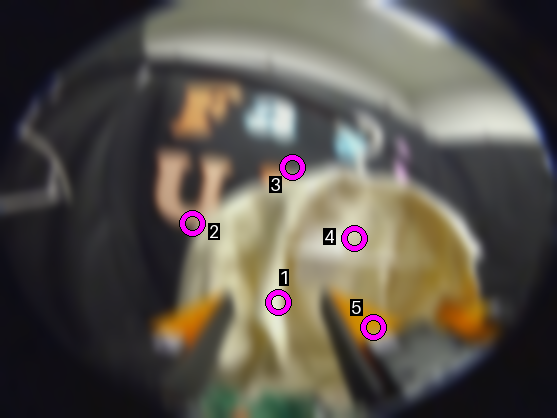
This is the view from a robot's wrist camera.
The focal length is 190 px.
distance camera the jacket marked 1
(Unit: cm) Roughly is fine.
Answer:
18 cm.
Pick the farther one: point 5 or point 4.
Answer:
Point 4.
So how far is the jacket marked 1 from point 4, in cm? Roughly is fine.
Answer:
12 cm.
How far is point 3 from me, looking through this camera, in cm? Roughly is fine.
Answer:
71 cm.
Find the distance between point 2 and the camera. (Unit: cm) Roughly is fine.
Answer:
68 cm.
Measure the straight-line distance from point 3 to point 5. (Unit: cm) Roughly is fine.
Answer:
69 cm.
